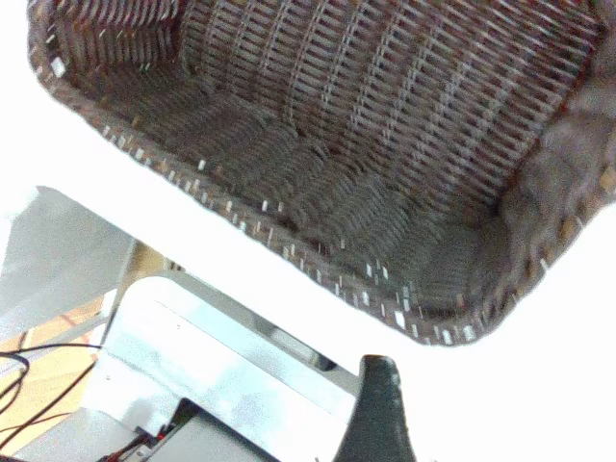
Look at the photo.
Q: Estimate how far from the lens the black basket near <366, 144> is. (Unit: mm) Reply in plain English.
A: Its depth is about 413 mm.
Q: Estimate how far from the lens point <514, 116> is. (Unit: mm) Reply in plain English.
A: Its depth is about 374 mm.
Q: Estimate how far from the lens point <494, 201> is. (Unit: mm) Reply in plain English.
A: Its depth is about 389 mm.
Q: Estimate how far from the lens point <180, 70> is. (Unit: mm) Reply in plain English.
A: Its depth is about 447 mm.
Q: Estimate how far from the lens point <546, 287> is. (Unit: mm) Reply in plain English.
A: Its depth is about 401 mm.
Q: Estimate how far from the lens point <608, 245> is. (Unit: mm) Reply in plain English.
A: Its depth is about 380 mm.
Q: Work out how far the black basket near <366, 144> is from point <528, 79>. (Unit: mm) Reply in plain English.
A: They're about 111 mm apart.
